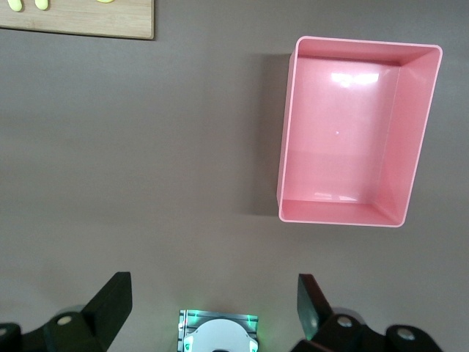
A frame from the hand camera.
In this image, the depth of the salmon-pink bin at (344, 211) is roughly 22.8 in.
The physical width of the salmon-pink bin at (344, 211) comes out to 9.6 in.
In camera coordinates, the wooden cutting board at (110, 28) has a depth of 20.9 in.
